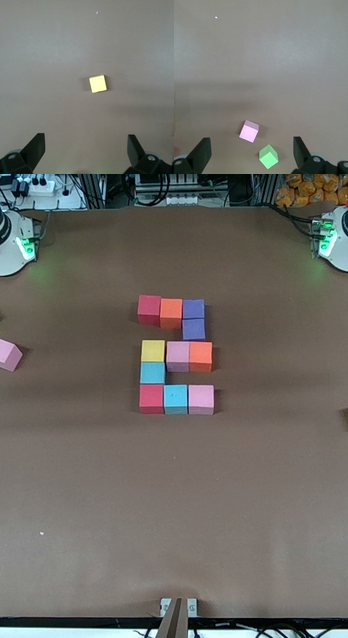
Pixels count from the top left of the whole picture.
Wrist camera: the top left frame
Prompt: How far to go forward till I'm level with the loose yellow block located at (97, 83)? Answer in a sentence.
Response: Only counting the approach direction, the loose yellow block located at (97, 83) is forward of the fingertip plane by 39.8 centimeters.

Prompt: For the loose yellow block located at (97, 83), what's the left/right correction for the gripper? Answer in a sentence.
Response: The arm's lateral step to align the jaws with the loose yellow block located at (97, 83) is 2.0 centimeters to the right.

